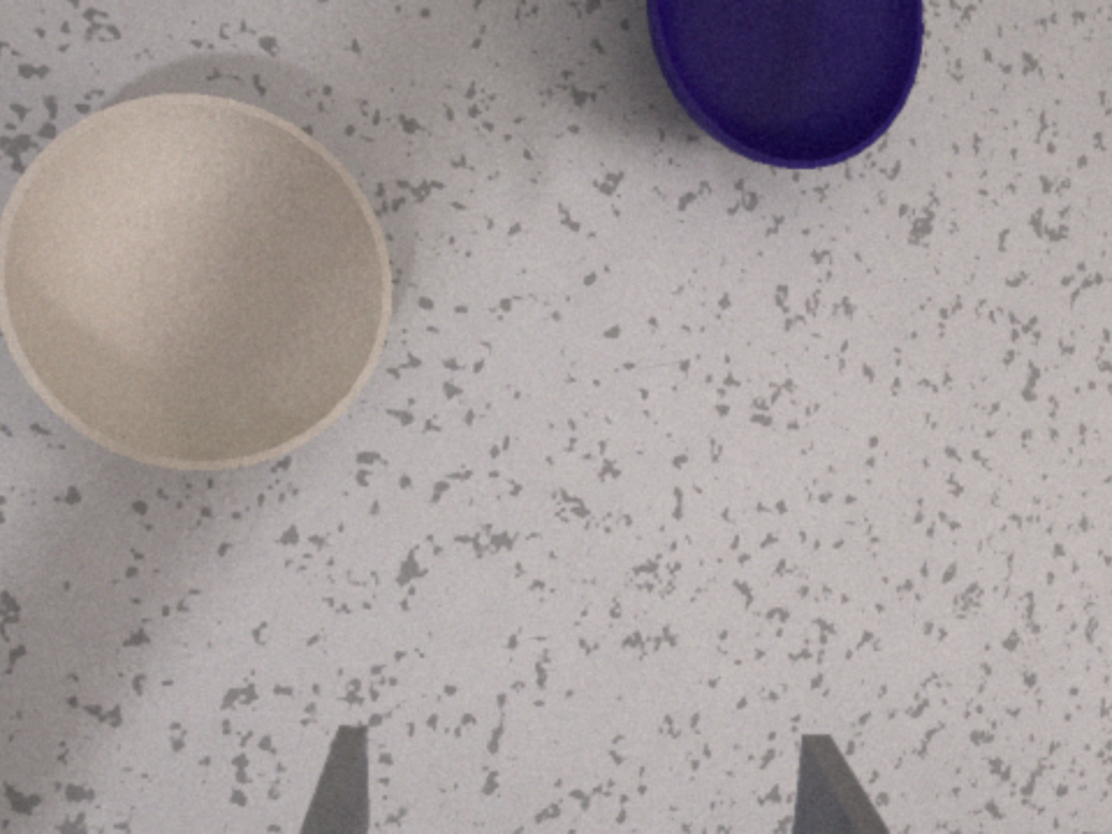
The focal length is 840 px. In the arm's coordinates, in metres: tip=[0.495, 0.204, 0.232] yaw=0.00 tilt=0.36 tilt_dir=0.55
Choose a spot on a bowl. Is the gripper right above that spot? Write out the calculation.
Bowl: at (191, 281)
Going straight down, the gripper lands at: (386, 548)
Offset right in the picture: about -0.067 m
Offset up in the picture: about 0.094 m
Picture right, in the arm's axes = (cos(yaw), sin(yaw)) = (cos(0.00), sin(0.00)) = (1.000, 0.000)
Picture up, in the arm's axes = (-sin(yaw), cos(yaw)) = (0.000, 1.000)
Move = offset right * picture right + offset up * picture up = -0.067 * (1.000, 0.000) + 0.094 * (0.000, 1.000) = (-0.067, 0.094) m
Target = tip + move = (0.495, 0.204) + (-0.067, 0.094) = (0.428, 0.298) m
Distance to move = sqrt((-0.067)^2 + 0.094^2) = 0.115 m
Lined up (within 0.02 m)? 0.115 >= 0.02, so no
